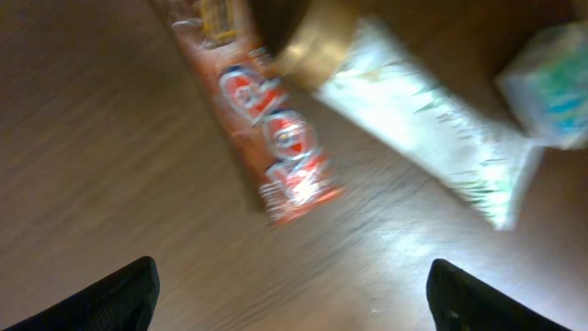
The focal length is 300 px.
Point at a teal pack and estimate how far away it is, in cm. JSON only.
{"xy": [551, 83], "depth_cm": 20.4}
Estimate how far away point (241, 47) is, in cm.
17.2
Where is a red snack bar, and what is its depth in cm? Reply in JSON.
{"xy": [275, 138], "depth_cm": 18.2}
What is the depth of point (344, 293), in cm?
23.0
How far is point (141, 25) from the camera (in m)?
0.172
